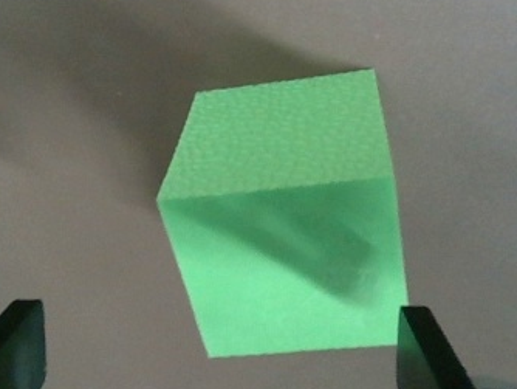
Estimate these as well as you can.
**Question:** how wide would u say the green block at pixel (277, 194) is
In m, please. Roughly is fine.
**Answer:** 0.05

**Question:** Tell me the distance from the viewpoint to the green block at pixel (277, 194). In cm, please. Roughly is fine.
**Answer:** 14

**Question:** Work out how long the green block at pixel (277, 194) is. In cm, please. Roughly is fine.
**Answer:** 8

